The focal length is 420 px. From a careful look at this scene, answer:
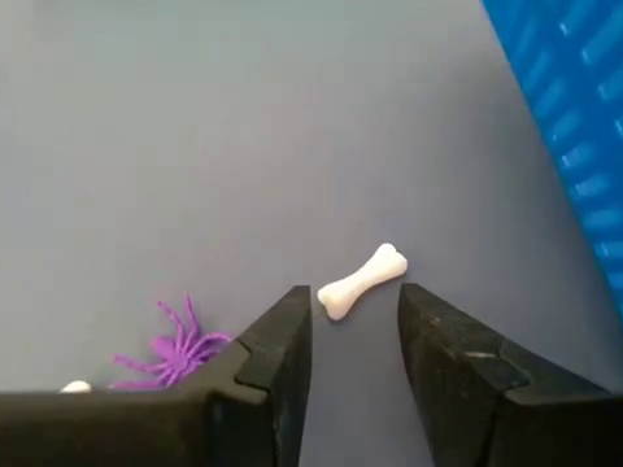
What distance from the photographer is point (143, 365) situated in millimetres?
118

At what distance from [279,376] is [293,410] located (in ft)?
0.051

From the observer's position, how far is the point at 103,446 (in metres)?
0.037

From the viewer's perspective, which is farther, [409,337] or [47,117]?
[47,117]

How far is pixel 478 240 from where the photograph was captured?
0.375 ft

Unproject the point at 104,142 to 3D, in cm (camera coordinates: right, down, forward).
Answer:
(-7.3, -3.2, 15.1)

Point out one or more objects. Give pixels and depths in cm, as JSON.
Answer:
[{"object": "white bone", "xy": [361, 282], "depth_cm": 11.4}]

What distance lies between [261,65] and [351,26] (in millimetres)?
35

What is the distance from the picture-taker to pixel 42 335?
0.127 metres

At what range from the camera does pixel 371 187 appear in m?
0.126

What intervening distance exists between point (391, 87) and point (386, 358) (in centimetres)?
8.6

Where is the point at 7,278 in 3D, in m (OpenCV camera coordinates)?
(-0.096, 0.014, 0.136)

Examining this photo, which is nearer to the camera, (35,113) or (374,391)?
(374,391)

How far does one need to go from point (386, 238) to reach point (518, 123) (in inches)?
2.11

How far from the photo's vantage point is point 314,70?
146 millimetres

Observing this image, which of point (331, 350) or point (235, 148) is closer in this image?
point (331, 350)

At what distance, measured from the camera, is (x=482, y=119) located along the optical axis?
0.128m

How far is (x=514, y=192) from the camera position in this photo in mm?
117
